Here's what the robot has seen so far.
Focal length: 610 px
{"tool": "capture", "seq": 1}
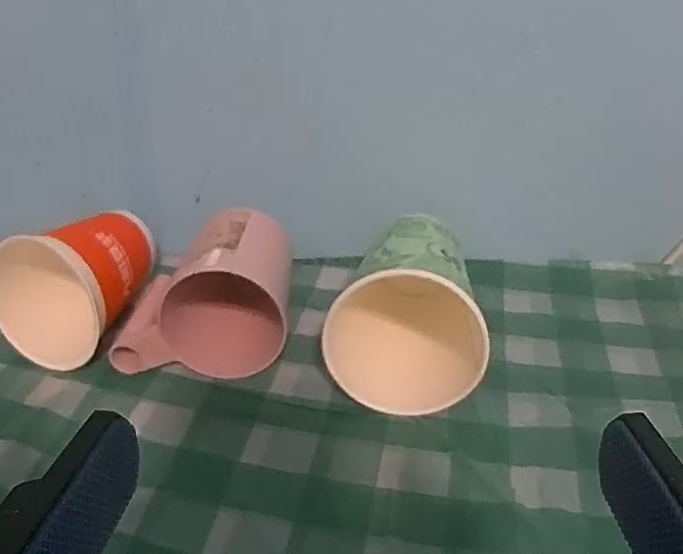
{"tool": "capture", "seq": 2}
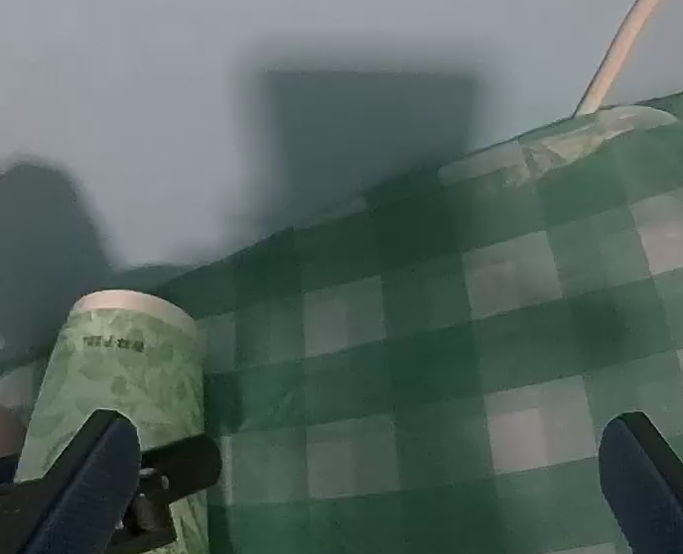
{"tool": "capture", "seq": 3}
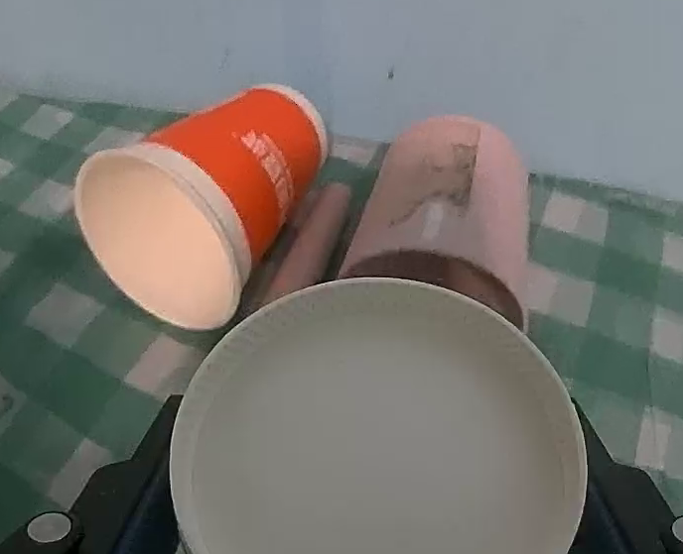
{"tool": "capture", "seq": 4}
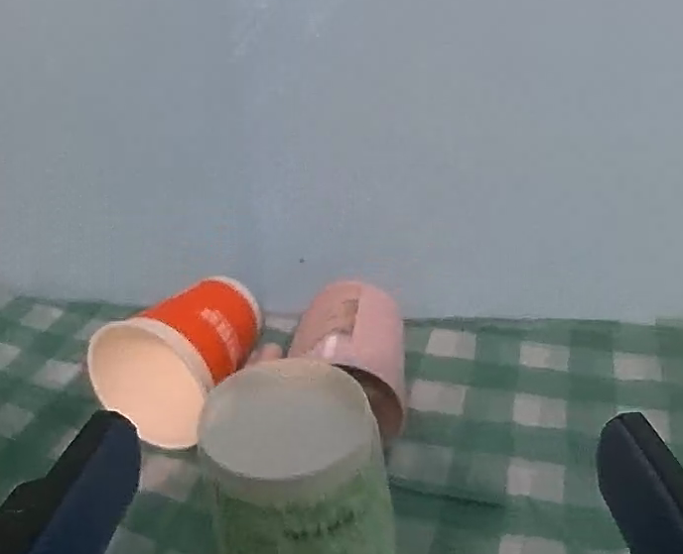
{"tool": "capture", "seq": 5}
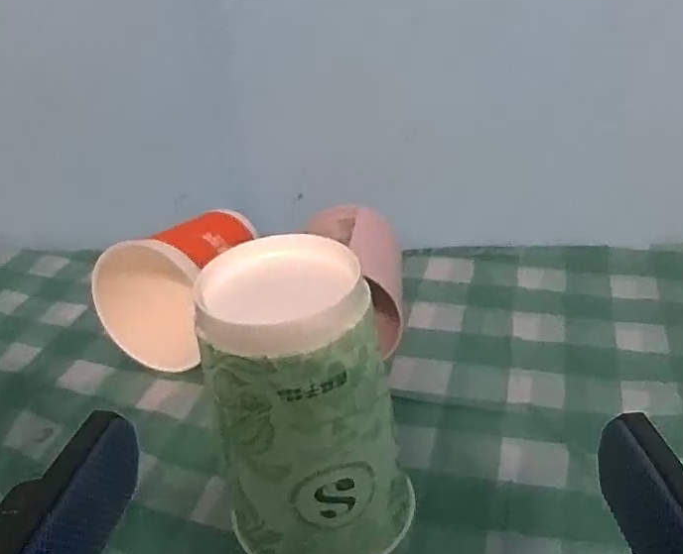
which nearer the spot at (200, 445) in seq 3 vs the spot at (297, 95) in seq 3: The spot at (200, 445) in seq 3.
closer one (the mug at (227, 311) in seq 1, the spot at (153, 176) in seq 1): The mug at (227, 311) in seq 1.
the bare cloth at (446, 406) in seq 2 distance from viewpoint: 21.4 cm.
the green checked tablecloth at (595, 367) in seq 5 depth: 34.2 cm.
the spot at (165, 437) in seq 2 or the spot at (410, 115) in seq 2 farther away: The spot at (410, 115) in seq 2.
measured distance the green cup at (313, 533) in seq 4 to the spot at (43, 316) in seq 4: 41.1 cm.
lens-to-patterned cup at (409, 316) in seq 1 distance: 36.2 cm.
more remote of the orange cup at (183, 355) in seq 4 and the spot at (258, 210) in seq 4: The spot at (258, 210) in seq 4.
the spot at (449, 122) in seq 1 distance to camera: 42.0 cm.
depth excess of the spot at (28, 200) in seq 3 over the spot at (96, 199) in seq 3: 8.1 cm.
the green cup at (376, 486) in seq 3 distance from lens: 8.7 cm.
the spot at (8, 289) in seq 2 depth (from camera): 28.1 cm.
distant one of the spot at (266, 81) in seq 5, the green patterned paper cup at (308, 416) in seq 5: The spot at (266, 81) in seq 5.
